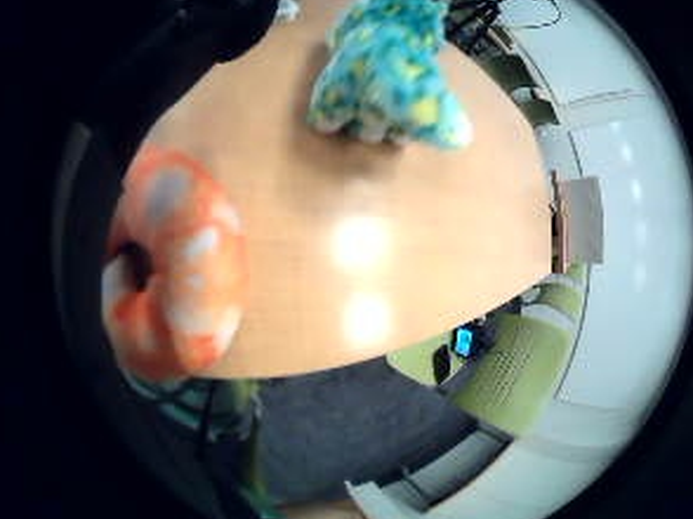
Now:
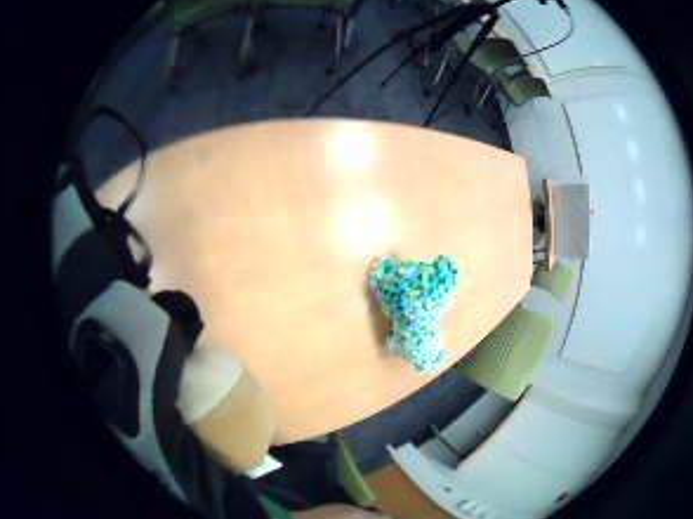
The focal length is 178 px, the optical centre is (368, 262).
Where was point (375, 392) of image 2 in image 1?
[266, 244]
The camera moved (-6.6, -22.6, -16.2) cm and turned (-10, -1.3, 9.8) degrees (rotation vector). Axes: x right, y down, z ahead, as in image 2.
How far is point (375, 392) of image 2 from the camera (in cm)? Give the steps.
In image 1: (266, 244)
Lens distortion: too large to triangulate
Depth by eye ≈ 24.7 cm
